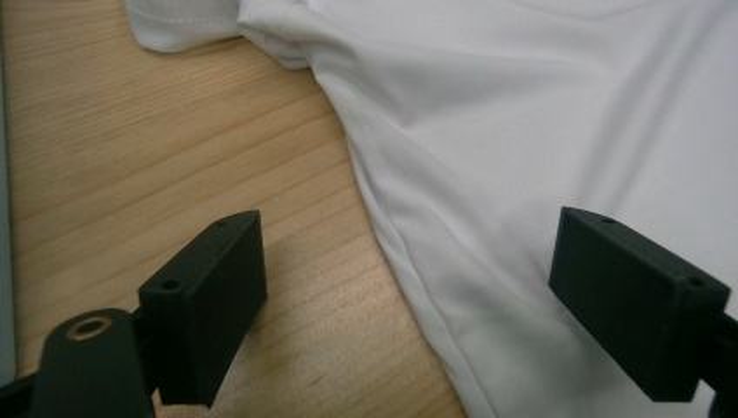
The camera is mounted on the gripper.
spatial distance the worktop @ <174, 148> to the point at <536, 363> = 125 millimeters.
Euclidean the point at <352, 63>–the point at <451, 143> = 41 millimeters.
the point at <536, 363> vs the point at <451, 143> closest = The point at <536, 363>.
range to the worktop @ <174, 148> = 123 millimeters.
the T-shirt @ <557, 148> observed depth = 125 millimeters.
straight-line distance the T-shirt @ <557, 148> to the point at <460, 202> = 41 millimeters.
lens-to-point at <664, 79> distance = 140 millimeters.
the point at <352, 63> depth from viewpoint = 118 millimeters.
